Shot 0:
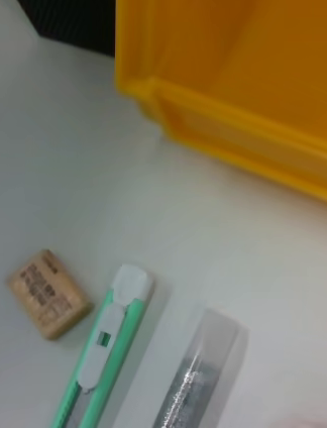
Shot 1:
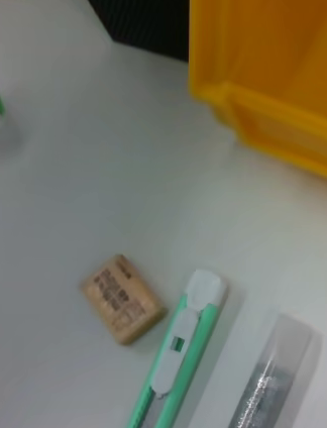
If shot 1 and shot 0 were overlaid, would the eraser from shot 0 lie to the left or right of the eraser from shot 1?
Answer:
Left.
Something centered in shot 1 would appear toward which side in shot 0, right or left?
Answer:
Left.
